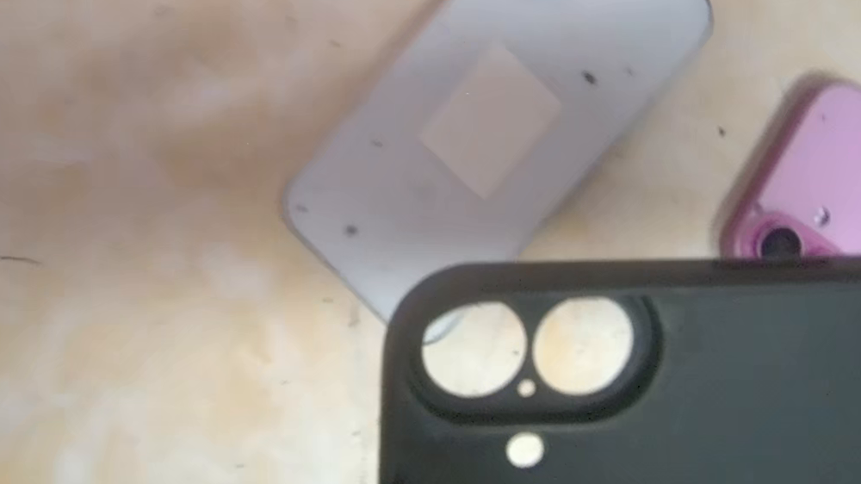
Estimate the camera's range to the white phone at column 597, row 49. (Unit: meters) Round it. 0.19
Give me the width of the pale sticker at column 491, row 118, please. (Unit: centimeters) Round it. 4
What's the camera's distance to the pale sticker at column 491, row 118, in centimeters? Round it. 19
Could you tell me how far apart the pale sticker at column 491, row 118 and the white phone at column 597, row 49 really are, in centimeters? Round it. 4
